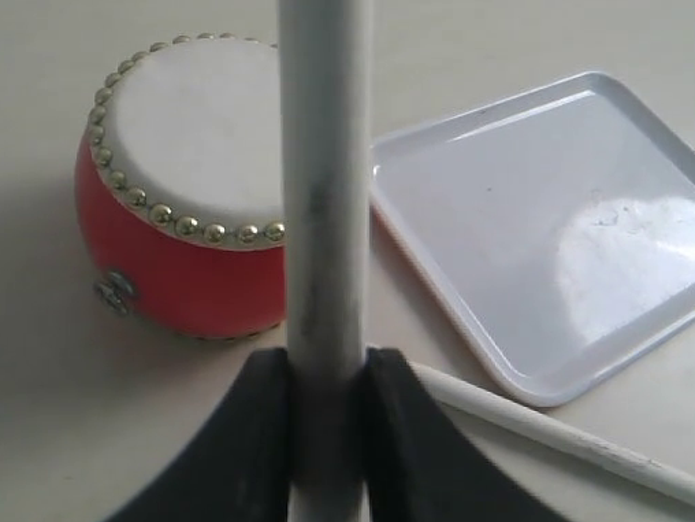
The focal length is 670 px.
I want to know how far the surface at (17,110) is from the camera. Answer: 15.6 in
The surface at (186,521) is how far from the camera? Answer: 2.7 in
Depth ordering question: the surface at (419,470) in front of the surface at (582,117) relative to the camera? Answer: yes
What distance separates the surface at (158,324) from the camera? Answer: 13.6 in
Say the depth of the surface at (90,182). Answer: 11.1 in
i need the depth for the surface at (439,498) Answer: 2.9 in
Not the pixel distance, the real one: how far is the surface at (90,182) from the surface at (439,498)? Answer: 9.7 in
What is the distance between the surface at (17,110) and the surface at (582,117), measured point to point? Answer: 15.3 in
